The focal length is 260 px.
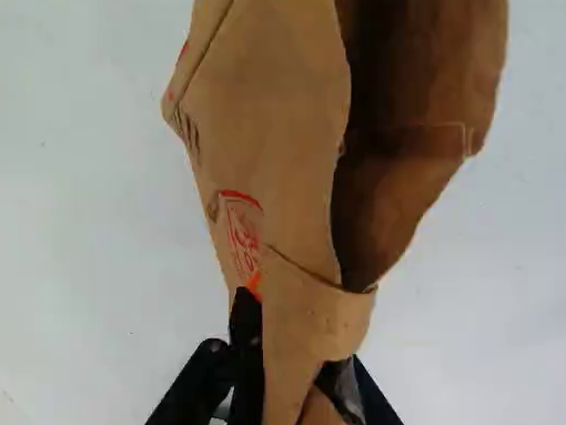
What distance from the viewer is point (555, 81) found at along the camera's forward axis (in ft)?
1.56

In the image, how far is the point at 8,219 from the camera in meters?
0.57

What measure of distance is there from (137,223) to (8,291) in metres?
0.42

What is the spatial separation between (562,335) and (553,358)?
0.07m

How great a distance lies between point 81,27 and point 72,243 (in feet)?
1.42

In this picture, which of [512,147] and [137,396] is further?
[137,396]

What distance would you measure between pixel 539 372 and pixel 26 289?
4.163 feet

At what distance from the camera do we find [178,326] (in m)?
0.62

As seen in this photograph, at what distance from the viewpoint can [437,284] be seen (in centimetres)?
56.7

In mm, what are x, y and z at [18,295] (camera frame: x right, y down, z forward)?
(-668, 209, 618)

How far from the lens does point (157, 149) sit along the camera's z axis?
52.9cm

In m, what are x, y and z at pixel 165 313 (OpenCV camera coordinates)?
(-0.282, 0.244, 0.611)

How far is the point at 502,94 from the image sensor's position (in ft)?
1.59

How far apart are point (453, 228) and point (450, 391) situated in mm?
424

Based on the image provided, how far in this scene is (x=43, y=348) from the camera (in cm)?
65.1

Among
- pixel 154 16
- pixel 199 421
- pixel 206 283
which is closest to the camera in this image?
pixel 199 421

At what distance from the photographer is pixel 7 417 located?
0.71m

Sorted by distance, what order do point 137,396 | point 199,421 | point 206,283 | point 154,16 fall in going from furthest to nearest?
1. point 137,396
2. point 206,283
3. point 154,16
4. point 199,421

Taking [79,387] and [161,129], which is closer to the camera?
[161,129]

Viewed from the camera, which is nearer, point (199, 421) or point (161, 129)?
point (199, 421)

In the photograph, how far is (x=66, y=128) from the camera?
52.6cm

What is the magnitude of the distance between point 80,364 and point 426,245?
0.91 meters

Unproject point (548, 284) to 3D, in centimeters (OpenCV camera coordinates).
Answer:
(56.2, 15.3, 55.8)
